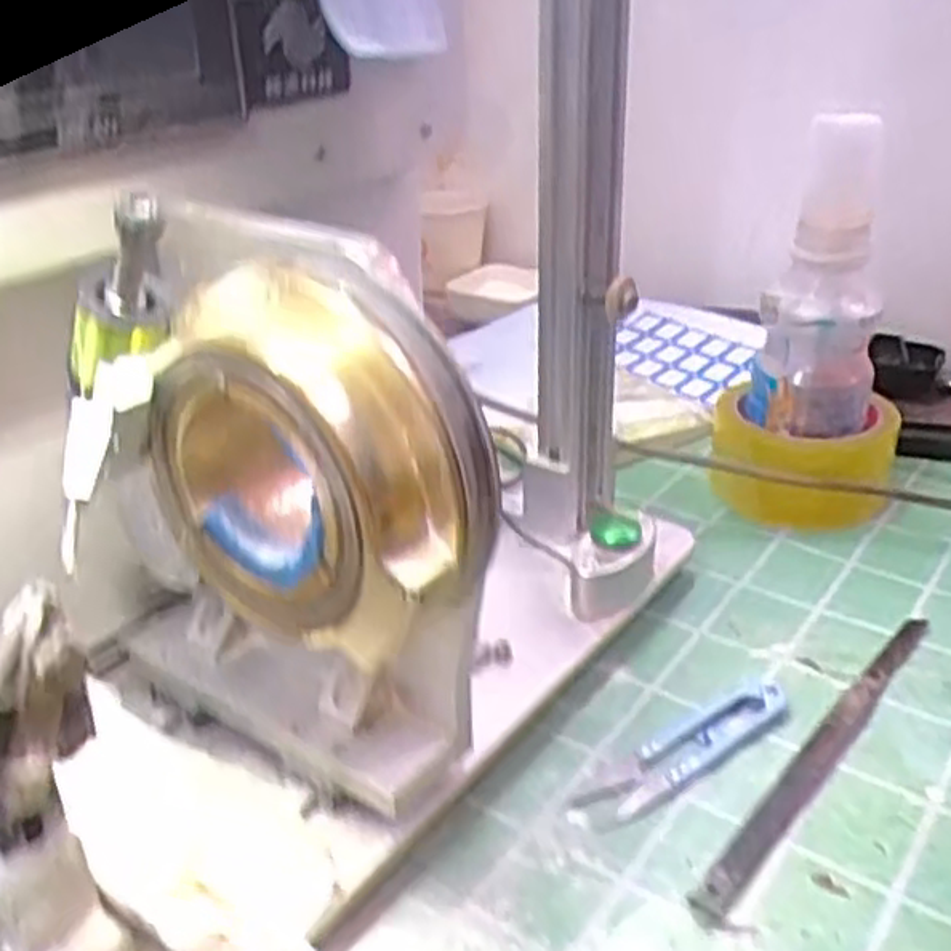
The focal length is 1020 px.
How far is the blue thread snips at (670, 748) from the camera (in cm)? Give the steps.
Edges: (575, 808), (775, 683)
Actual size parallel to the image plane: about 9.2 cm
Size in pixels = sqrt((775 - 575)^2 + (808 - 683)^2) = 236 px
Distance from the camera = focal length * actual size / size in pixels = 1020 * 9.2 / 236 = 39.8 cm
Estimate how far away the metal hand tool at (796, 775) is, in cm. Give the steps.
Edges: (923, 620), (701, 916)
Actual size parallel to the image plane: about 14.5 cm
Size in pixels = sqrt((923 - 701)^2 + (916 - 620)^2) = 370 px
Distance from the camera = focal length * actual size / size in pixels = 1020 * 14.5 / 370 = 40.0 cm
